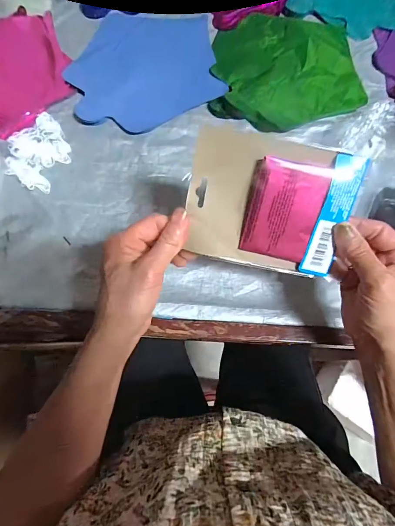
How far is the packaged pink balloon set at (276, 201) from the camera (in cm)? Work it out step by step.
Edges: (189, 185), (349, 218)
Actual span ≈ 15.1 cm
Apparent span = √((349 - 189)² + (218 - 185)²) = 163 px
Focal length ≈ 320 px
Depth = focal length · actual span / apparent span = 320 · 15.1 / 163 = 29.6 cm
